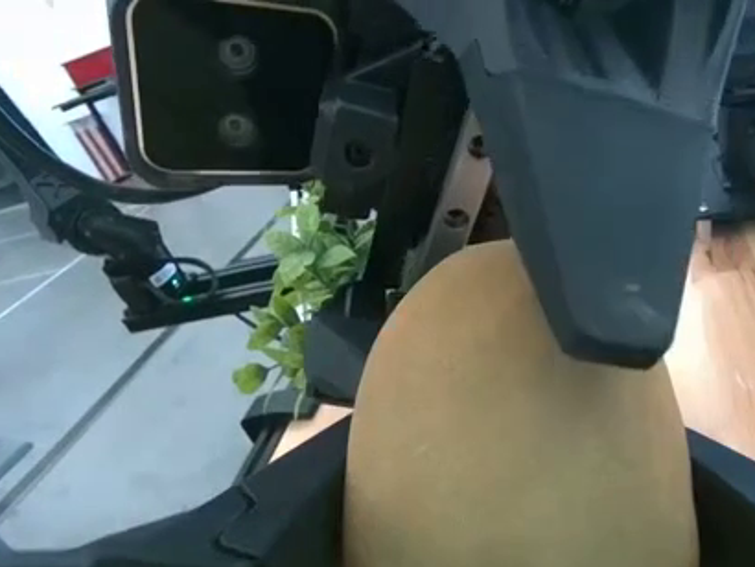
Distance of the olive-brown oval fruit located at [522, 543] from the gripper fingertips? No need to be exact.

4 cm

